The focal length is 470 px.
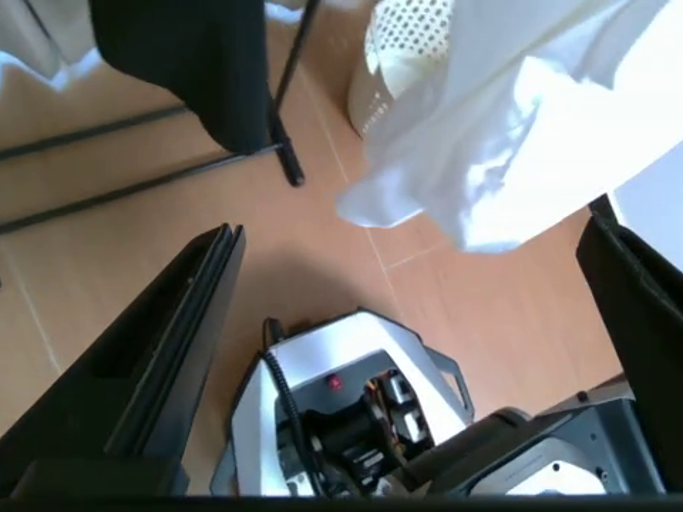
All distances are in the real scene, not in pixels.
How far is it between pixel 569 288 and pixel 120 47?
1438 millimetres

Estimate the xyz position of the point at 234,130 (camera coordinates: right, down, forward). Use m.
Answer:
(-0.131, -0.155, 0.583)

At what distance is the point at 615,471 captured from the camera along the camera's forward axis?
414mm

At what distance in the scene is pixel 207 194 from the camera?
1244 mm

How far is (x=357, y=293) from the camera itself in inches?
51.44

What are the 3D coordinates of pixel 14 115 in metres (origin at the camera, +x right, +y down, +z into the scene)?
(-0.777, -0.335, 1.165)

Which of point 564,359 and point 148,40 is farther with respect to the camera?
point 564,359

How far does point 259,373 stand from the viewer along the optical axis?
0.984 meters

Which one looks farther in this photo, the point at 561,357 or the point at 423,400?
the point at 561,357

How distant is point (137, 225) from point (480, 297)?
98.1 centimetres

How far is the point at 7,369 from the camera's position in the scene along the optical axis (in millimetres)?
1072

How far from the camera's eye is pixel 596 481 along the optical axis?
0.403m

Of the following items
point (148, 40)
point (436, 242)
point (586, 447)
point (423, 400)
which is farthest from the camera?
point (436, 242)

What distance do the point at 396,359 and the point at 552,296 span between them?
72.1cm

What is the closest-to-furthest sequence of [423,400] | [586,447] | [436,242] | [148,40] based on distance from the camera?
[586,447], [148,40], [423,400], [436,242]

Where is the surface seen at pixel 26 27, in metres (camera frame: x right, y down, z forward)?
(-0.636, -0.463, 0.986)

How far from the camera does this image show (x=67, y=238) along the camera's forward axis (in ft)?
3.759

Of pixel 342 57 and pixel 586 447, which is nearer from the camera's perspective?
pixel 586 447

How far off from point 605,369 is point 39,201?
1721 millimetres

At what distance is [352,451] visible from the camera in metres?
1.034

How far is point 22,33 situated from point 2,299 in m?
0.571

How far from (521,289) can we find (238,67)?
1.232 meters

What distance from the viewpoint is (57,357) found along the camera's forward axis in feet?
3.603
